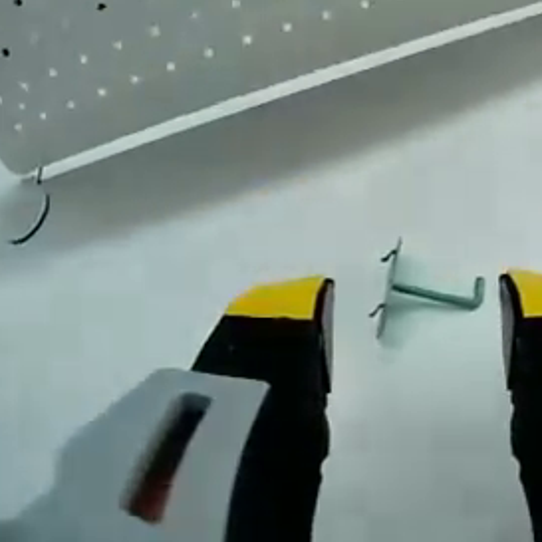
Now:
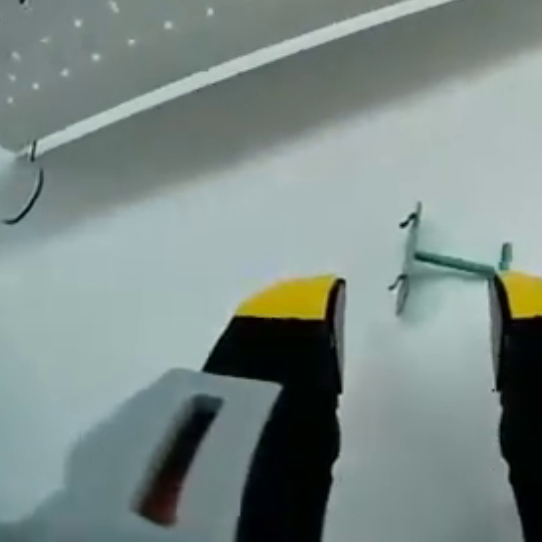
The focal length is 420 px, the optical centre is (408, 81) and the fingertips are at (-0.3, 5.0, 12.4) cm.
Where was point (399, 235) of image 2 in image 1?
[380, 268]
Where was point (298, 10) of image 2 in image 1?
[293, 55]
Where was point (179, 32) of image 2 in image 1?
[180, 72]
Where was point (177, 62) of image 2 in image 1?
[178, 99]
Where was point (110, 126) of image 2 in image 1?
[114, 156]
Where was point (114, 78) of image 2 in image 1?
[118, 112]
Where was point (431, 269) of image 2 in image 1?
[409, 299]
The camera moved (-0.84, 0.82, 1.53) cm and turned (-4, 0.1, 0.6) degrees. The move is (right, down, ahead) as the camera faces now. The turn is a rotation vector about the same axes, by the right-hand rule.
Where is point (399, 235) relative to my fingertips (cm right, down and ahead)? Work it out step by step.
In image 1: (380, 268)
Lens distortion: too large to triangulate
Depth ≈ 16.6 cm
Right of the camera ≈ -0.4 cm
Down from the camera ≈ 6.4 cm
Offset = (right, down, depth) - fingertips = (-0.4, 6.4, 16.6) - (-0.3, 5.0, 12.4) = (-0.1, 1.4, 4.2) cm
Is that point where the fingertips would close? no
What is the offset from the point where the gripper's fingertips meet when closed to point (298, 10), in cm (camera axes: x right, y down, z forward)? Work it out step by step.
In image 1: (293, 55)
Lens distortion: too large to triangulate
Depth ≈ 24.7 cm
Right of the camera ≈ -6.7 cm
Down from the camera ≈ -4.3 cm
Offset = (right, down, depth) - fingertips = (-6.7, -4.3, 24.7) - (-0.3, 5.0, 12.4) = (-6.4, -9.3, 12.3) cm
Is that point where the fingertips would close? no
